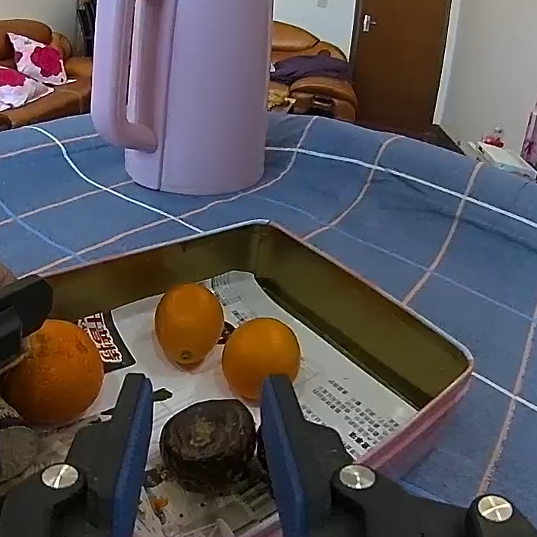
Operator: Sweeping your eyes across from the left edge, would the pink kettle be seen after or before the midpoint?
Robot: Before
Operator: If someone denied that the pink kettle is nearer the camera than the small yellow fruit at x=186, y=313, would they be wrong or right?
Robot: Right
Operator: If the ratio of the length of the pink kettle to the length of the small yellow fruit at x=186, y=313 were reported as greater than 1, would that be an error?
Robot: No
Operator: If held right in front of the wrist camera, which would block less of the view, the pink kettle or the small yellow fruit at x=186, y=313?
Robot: The small yellow fruit
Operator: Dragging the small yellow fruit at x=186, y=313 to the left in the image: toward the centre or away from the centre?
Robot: Away from the centre
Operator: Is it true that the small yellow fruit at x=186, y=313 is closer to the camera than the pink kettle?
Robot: Yes
